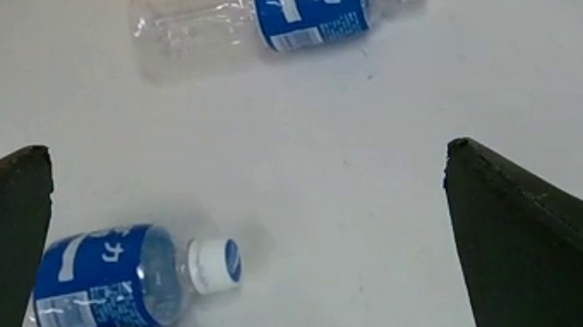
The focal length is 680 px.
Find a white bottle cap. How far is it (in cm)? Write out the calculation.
Position in the image: (213, 257)
Edge pixels: (189, 267), (240, 267)
Span in pixels = 240 - 189 = 51 px
True span ≈ 2.9 cm
Depth = focal length * true span / span in pixels = 680 * 2.9 / 51 = 38.7 cm
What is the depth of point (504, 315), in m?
0.11
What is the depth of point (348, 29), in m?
0.45
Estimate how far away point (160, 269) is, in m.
0.38
